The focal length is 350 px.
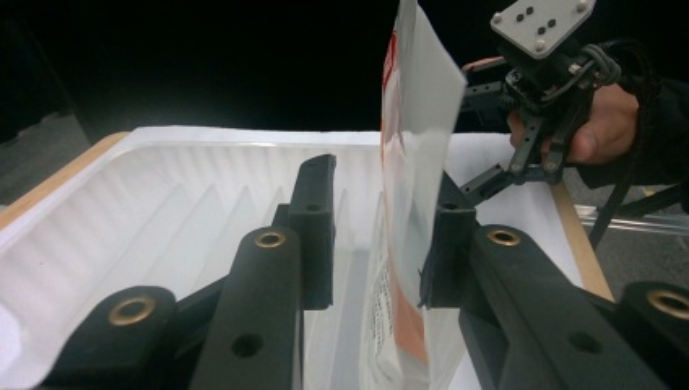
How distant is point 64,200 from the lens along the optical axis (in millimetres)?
218

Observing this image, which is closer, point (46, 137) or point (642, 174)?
point (642, 174)

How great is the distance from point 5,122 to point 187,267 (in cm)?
236.9

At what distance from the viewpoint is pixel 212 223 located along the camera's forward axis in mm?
263

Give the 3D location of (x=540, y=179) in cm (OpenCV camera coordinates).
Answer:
(14.3, -1.2, 25.8)

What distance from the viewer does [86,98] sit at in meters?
1.221

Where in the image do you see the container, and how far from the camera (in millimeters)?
[163, 212], 248 millimeters

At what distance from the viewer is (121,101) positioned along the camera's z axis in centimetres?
129.6

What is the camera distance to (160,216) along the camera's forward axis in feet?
0.801

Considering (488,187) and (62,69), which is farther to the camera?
(62,69)

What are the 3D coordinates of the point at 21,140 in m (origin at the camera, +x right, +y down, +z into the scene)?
(-1.665, -0.283, 1.806)

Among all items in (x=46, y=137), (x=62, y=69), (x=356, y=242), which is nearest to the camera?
(x=356, y=242)

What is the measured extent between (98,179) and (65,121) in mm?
2272

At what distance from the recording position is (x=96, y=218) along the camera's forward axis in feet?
0.770

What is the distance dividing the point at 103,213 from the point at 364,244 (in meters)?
0.193

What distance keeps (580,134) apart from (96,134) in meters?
1.524

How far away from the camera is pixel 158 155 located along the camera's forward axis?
10.54 inches

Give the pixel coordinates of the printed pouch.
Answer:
(411, 163)

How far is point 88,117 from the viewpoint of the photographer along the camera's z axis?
1.254 metres
